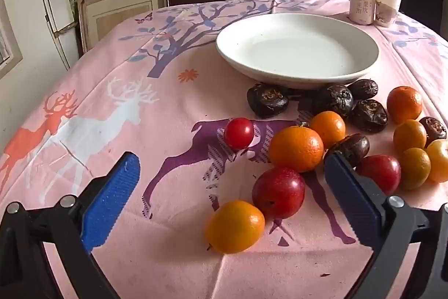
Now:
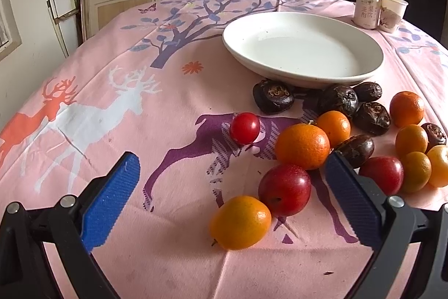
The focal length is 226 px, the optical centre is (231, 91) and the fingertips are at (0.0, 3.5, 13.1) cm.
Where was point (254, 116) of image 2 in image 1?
[247, 120]
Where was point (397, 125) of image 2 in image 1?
[394, 121]
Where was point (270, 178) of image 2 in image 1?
[263, 182]
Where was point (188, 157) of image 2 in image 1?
[185, 164]
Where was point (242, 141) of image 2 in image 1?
[237, 146]
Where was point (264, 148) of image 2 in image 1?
[259, 152]
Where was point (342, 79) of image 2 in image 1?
[337, 78]
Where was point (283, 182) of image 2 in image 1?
[275, 185]
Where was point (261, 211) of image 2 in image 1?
[254, 215]
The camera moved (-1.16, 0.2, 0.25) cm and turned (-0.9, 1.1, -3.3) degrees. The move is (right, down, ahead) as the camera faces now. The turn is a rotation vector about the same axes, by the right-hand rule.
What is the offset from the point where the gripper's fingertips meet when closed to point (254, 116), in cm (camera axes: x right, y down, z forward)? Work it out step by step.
Same point in image 1: (247, 120)
Lens distortion: small
With the camera's turn undone = (247, 120) rotated by (0.9, -1.1, 3.3) degrees = (241, 117)
Parallax in x = 241 - 254 = -13 px
Pixels from centre = 241 - 231 = 10 px
Depth = (focal length × move right - pixels from centre × move ahead) / parallax = (226 × (-1.16) - 10 × 0.25) / (-13) = (-262.16 - 2.5) / (-13) = -264.66 / (-13) = 20.4 cm
Right of the camera = (x - centre x) × depth / focal length = (254 - 231) × 20.4 / 226 = 2.1 cm
Down from the camera = (y - centre y) × depth / focal length = (116 - 91) × 20.4 / 226 = 2.3 cm
From the fingertips = (right, down, depth) - fingertips = (2.1, 2.3, 20.4) - (0.0, 3.5, 13.1) = (2.1, -1.2, 7.3) cm
Would closing now pinch that exact spot? no
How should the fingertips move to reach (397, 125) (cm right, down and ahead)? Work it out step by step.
Same point in image 1: (394, 121)
Lens distortion: too large to triangulate
Estimated depth ≈ 20.7 cm
Right of the camera ≈ 19.1 cm
Down from the camera ≈ 3.9 cm
From the fingertips = (right, down, depth) - fingertips = (19.1, 3.9, 20.7) - (0.0, 3.5, 13.1) = (19.1, 0.4, 7.6) cm
Would closing now pinch that exact spot? no
